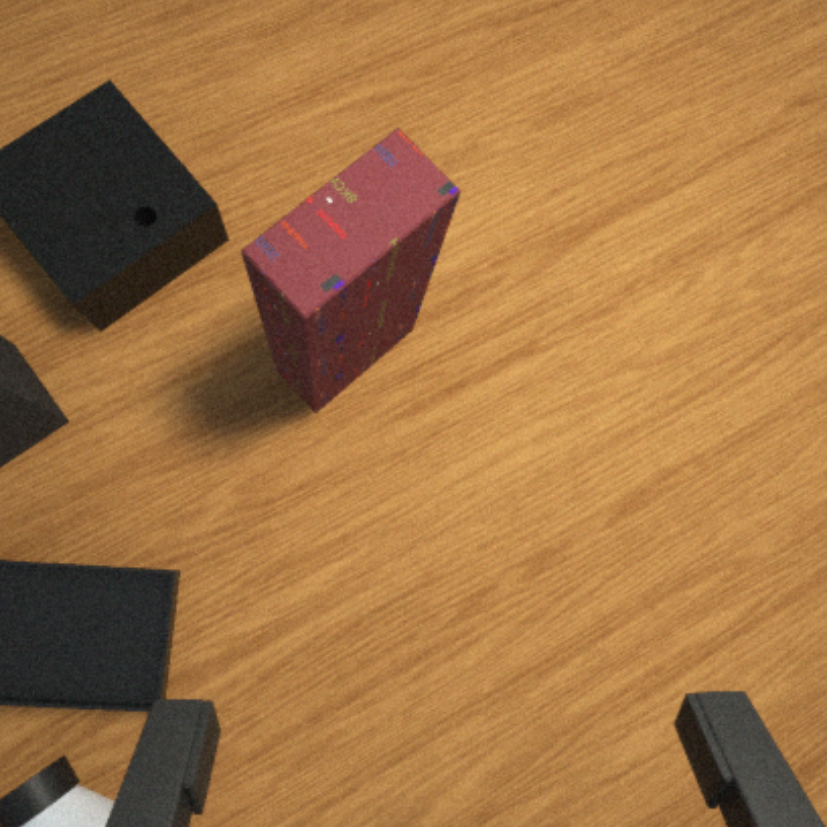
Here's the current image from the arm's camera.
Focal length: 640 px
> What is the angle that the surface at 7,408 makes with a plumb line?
Around 0 deg
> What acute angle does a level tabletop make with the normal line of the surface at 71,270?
Around 90 deg
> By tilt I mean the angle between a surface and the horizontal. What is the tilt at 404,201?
Around 0 deg
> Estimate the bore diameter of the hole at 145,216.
Around 0.010m
